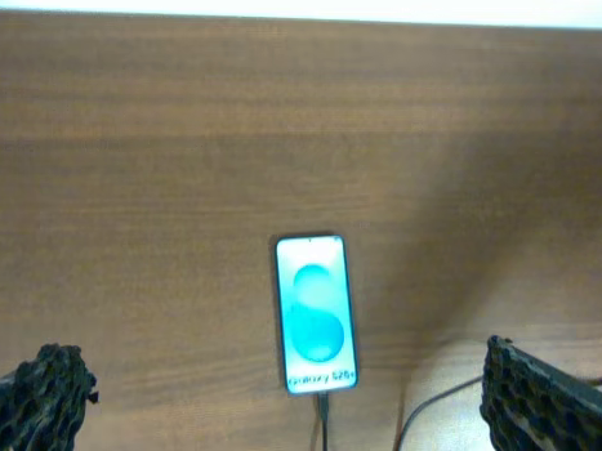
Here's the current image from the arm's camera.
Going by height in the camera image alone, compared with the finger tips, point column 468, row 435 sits lower.
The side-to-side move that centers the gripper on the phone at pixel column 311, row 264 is 24 millimeters right.
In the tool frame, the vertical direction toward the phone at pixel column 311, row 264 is down.
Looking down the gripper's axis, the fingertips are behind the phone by 309 millimeters.
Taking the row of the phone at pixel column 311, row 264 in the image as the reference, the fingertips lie below it.
